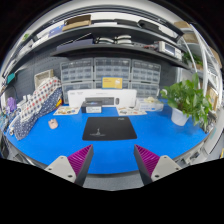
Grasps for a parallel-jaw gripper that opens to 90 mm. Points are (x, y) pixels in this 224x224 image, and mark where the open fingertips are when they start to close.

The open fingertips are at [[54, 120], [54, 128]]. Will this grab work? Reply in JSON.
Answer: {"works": true}

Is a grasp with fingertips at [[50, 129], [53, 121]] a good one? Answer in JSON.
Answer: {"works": true}

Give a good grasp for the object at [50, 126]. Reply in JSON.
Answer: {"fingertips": [[48, 127], [58, 122]]}

